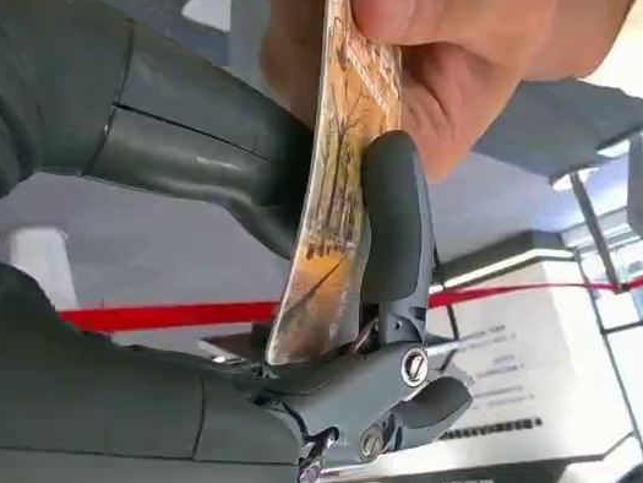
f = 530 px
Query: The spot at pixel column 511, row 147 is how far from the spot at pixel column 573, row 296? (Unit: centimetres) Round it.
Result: 241 cm
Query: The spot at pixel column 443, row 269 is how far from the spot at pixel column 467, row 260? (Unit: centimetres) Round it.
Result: 25 cm
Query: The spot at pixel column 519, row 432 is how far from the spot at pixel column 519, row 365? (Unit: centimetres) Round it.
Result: 58 cm
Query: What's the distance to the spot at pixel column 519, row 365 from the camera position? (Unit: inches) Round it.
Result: 180 in
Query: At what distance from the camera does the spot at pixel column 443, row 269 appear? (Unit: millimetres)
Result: 5194 mm
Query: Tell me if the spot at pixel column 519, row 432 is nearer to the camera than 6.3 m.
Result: yes
